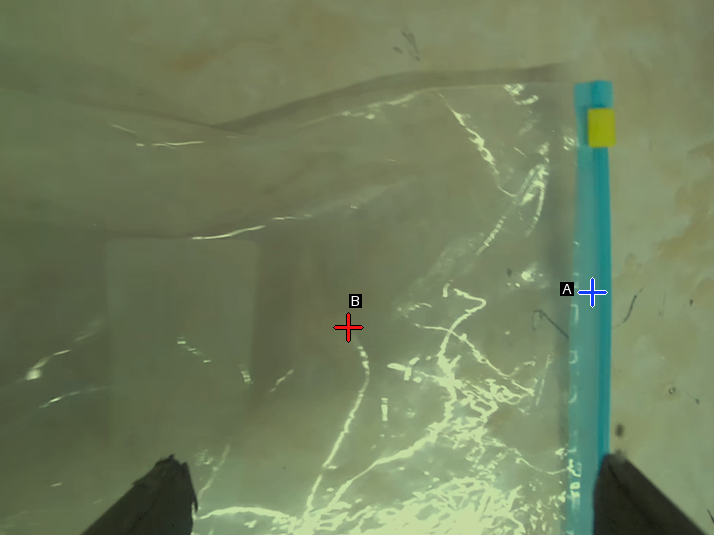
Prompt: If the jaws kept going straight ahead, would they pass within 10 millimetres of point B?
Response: No

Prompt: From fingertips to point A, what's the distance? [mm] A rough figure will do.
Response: 139 millimetres

